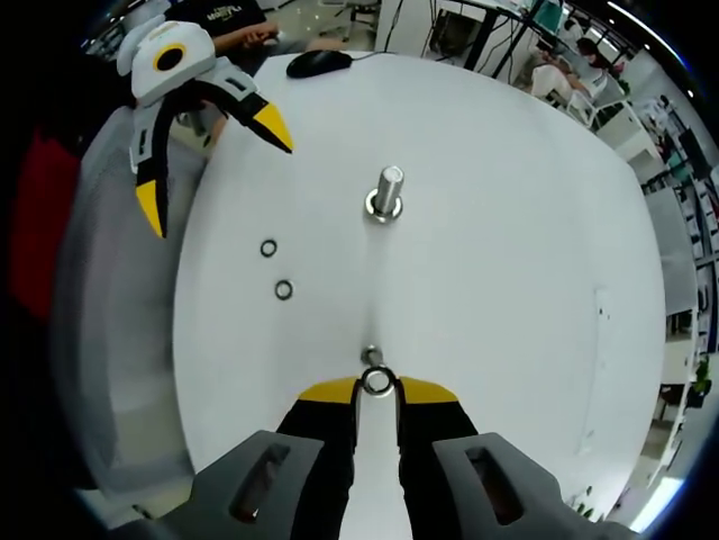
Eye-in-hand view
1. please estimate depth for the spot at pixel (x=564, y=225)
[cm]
~26.2 cm.
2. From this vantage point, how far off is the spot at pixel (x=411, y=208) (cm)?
~24.2 cm.
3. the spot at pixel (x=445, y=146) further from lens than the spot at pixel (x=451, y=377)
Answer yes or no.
Yes.
